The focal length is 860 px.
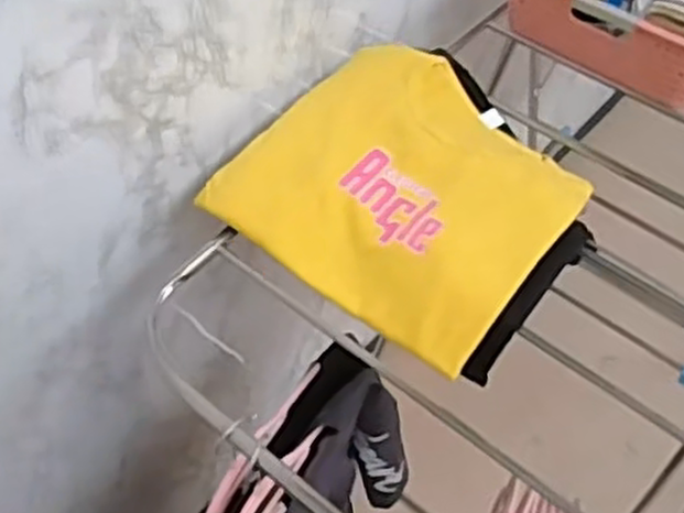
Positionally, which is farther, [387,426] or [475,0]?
[475,0]

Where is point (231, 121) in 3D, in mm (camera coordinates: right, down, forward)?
(-113, -139, 869)

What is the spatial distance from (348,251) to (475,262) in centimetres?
11.2

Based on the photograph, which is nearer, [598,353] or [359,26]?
[359,26]

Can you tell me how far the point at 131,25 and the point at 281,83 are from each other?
248mm

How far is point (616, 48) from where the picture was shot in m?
0.92

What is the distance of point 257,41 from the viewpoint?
818 mm

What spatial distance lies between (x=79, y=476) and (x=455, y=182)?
57.4cm

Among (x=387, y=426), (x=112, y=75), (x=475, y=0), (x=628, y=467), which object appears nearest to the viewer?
(x=112, y=75)

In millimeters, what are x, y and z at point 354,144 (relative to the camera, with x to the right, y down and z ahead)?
(11, -108, 825)

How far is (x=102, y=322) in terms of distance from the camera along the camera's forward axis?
2.898 feet

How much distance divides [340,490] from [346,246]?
0.43 metres

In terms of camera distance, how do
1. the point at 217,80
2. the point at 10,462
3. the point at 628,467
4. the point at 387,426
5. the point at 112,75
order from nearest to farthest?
the point at 112,75, the point at 217,80, the point at 10,462, the point at 387,426, the point at 628,467

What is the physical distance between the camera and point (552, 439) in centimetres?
163.5

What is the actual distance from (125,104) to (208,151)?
15.5cm

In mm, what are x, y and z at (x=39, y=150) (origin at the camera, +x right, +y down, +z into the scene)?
(-242, -85, 666)

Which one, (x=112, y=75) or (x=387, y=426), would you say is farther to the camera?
(x=387, y=426)

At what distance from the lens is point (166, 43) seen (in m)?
0.72

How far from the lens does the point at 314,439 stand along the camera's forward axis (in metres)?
0.81

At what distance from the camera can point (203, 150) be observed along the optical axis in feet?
2.80

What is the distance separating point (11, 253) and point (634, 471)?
4.068ft

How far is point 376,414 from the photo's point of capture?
3.209 feet

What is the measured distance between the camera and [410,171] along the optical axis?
2.692 ft
